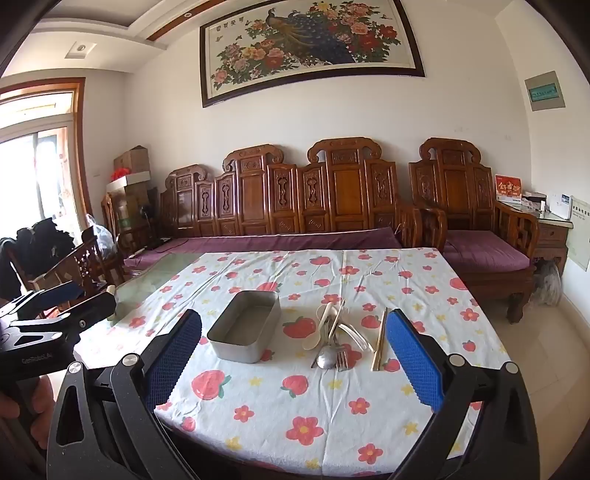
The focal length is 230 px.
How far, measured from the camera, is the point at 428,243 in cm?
103.5

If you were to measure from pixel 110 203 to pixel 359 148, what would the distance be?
212.8cm

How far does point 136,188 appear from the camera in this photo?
1.751 metres

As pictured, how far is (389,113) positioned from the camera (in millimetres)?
1293

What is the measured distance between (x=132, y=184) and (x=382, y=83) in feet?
7.528

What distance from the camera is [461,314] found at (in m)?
0.444

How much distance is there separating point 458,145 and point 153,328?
77.23 inches

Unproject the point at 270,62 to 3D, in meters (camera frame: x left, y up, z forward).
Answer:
(0.184, 1.449, 1.319)

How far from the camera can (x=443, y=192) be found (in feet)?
4.225

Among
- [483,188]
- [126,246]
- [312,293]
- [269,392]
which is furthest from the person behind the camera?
[126,246]

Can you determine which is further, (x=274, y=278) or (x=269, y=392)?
(x=274, y=278)

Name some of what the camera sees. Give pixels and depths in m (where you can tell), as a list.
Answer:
- framed peacock painting (310,48)
- white spoon (319,329): 0.495 m
- metal spoon (326,356): 0.405 m
- carved wooden bench (295,199): 1.597 m

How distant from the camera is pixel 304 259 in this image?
0.893m

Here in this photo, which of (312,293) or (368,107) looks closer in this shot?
(312,293)

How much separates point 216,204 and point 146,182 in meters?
0.907

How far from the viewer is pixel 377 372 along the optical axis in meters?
0.363

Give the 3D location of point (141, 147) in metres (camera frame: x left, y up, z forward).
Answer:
(1.612, 1.078, 1.823)

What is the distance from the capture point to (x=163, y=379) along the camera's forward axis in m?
0.070
